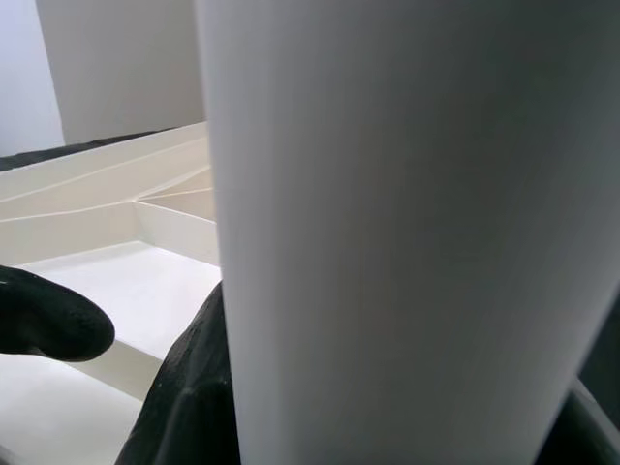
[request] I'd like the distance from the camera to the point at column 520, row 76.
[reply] 1.7 inches
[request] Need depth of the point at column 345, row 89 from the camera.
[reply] 1.8 inches
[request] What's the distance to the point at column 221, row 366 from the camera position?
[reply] 2.6 inches
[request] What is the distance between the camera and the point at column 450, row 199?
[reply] 1.9 inches
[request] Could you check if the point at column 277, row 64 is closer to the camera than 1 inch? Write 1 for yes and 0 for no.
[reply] 0
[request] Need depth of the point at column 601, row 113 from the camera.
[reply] 1.8 inches
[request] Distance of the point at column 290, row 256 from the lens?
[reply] 2.1 inches
